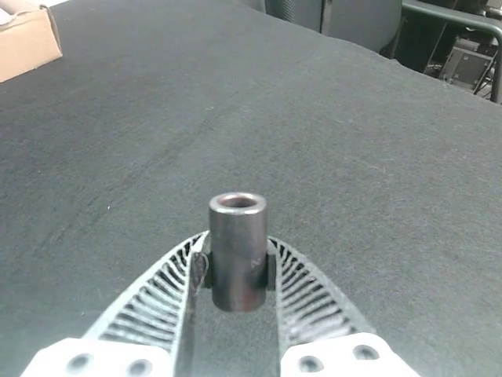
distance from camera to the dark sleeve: 4.5 inches
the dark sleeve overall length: 1.6 inches
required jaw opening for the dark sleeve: 0.7 inches
